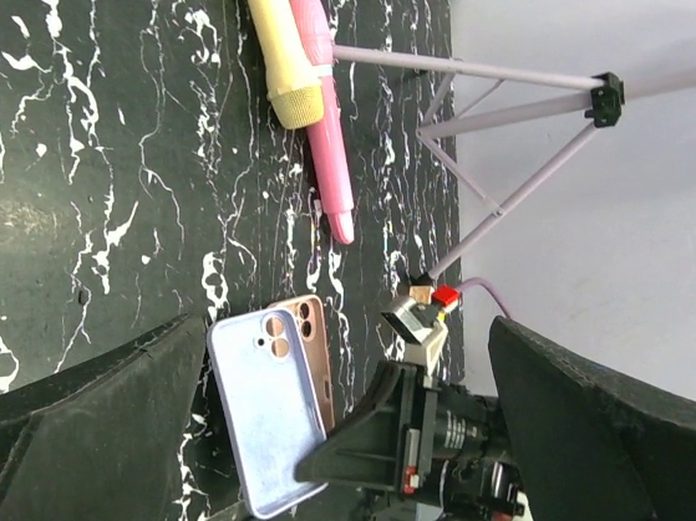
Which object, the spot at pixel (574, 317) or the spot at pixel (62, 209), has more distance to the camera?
From the camera's viewpoint, the farther of the spot at pixel (574, 317) and the spot at pixel (62, 209) is the spot at pixel (574, 317).
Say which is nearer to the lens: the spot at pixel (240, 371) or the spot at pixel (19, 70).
Weighing the spot at pixel (240, 371) against the spot at pixel (19, 70) for camera distance, the nearer is the spot at pixel (19, 70).
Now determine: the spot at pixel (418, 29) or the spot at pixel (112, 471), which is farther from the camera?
In this photo, of the spot at pixel (418, 29) and the spot at pixel (112, 471), the more distant one is the spot at pixel (418, 29).
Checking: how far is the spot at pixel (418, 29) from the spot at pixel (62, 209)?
The distance from the spot at pixel (418, 29) to the spot at pixel (62, 209) is 63 cm.
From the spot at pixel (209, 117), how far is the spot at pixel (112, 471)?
The segment joining the spot at pixel (209, 117) and the spot at pixel (112, 471) has a length of 34 cm.
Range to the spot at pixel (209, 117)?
The spot at pixel (209, 117) is at a depth of 39 cm.
